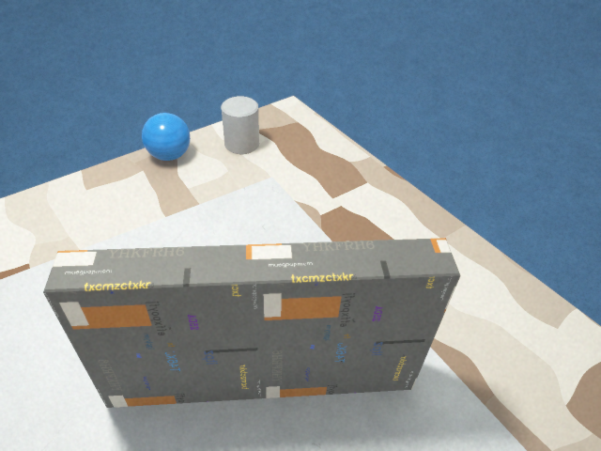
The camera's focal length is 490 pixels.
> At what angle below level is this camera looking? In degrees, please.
45 degrees
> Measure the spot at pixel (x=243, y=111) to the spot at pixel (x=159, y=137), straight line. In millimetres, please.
72 mm
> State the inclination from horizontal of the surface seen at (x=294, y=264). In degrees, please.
0 degrees
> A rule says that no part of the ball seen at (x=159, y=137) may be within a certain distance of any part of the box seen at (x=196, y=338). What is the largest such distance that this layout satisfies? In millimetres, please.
186 mm
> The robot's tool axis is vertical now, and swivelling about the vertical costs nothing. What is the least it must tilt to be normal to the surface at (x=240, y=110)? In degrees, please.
2 degrees
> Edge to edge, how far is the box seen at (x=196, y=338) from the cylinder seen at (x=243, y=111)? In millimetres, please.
205 mm
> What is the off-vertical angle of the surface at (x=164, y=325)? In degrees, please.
0 degrees
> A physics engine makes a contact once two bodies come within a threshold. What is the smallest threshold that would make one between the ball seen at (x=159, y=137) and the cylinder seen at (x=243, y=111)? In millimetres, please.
29 mm
